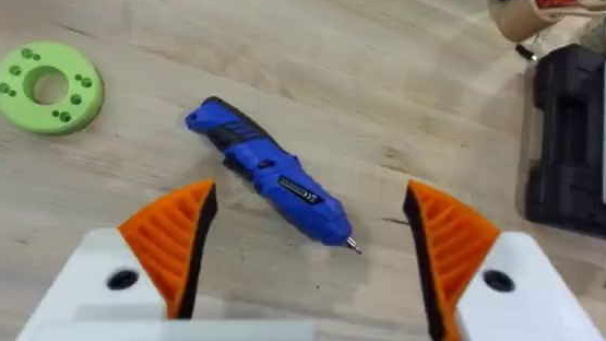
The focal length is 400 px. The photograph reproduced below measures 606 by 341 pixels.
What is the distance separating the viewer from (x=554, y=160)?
480mm

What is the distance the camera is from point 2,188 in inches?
14.28

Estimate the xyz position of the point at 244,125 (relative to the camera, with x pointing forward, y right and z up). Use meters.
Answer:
(0.393, -0.058, 0.045)

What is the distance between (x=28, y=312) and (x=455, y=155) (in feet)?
1.557

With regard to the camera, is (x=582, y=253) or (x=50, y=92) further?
(x=582, y=253)

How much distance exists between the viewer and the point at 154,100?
1.335ft

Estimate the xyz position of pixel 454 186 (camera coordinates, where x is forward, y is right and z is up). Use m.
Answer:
(0.484, 0.183, -0.019)

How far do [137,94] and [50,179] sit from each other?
0.374 ft

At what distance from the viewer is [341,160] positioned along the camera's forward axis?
451 millimetres

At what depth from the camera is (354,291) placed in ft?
1.436

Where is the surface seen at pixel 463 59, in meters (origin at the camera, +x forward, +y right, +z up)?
(0.508, 0.204, 0.141)

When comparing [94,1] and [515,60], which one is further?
[515,60]

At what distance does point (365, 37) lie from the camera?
18.76 inches

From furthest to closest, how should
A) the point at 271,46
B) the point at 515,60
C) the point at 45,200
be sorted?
1. the point at 515,60
2. the point at 271,46
3. the point at 45,200

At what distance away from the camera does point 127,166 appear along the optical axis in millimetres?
393

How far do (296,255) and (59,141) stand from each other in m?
0.259

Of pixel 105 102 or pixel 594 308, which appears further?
pixel 594 308

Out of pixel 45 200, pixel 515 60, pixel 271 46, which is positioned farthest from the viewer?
pixel 515 60

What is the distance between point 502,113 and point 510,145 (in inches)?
1.70

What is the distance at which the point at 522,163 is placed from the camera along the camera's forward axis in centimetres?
51.2

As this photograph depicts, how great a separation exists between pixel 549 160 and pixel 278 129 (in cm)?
32.8

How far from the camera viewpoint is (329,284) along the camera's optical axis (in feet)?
1.416

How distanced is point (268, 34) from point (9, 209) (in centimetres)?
30.8
